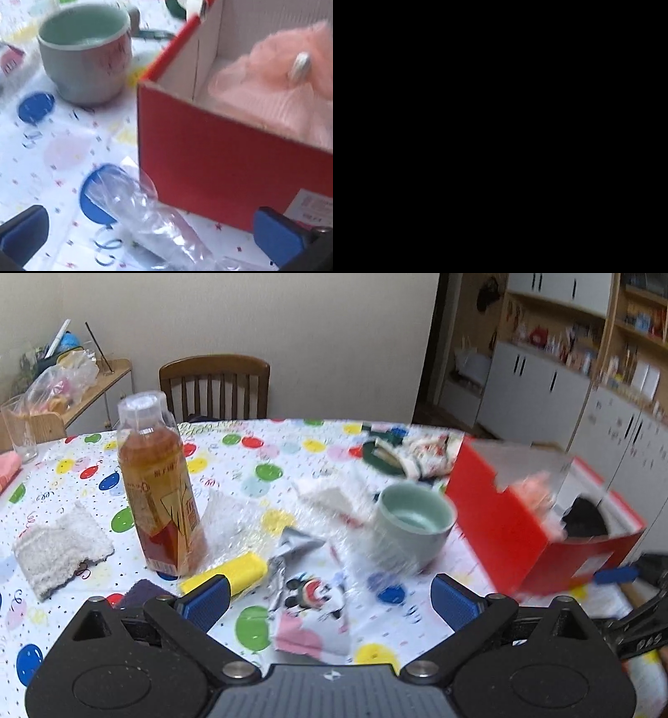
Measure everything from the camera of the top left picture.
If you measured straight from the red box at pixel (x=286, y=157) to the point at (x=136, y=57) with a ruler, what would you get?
24.6 cm
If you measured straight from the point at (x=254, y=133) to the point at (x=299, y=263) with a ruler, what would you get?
7.9 cm
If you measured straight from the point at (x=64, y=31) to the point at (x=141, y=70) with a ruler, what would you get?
8.9 cm
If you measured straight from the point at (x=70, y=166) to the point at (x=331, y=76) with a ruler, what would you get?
21.3 cm
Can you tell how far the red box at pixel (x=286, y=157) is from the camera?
15.2 cm
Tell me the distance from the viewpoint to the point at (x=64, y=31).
30.2 cm
